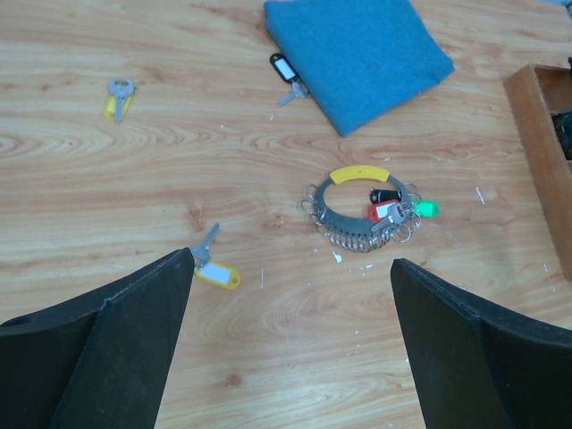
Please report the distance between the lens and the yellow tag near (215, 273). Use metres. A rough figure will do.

0.37

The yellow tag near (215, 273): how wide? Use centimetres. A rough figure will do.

2

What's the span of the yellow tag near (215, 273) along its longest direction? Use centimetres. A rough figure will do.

4

